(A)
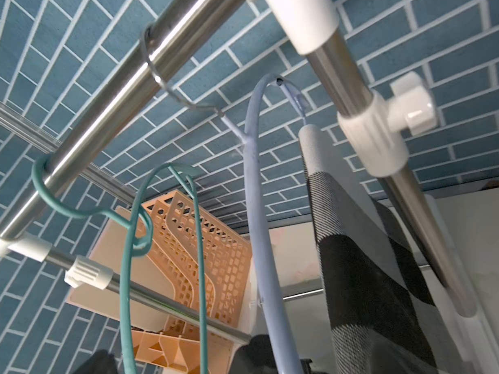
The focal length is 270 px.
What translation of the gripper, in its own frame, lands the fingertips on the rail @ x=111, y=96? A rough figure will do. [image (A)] left 3 inches, up 3 inches, forward 5 inches
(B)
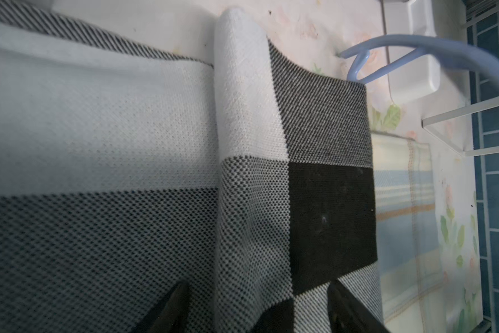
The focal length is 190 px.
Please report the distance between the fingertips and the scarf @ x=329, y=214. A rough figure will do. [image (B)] about 3 inches
